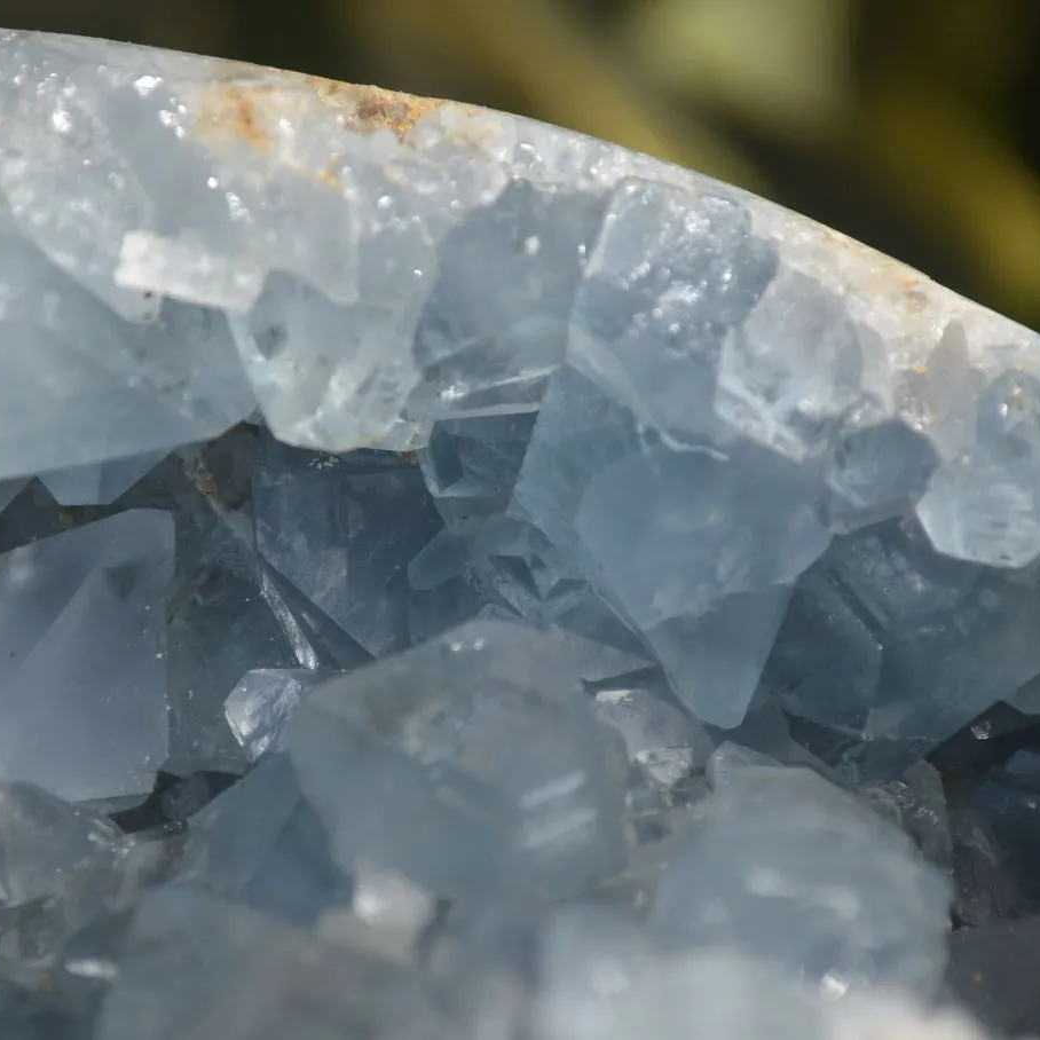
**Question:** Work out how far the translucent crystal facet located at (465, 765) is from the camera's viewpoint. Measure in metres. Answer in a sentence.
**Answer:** Relative to the camera, the translucent crystal facet located at (465, 765) sits at a depth of 0.103 m.

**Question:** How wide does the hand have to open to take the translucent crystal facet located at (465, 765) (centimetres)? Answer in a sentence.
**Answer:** A grasp on the translucent crystal facet located at (465, 765) requires a jaw opening of about 1.5 cm.

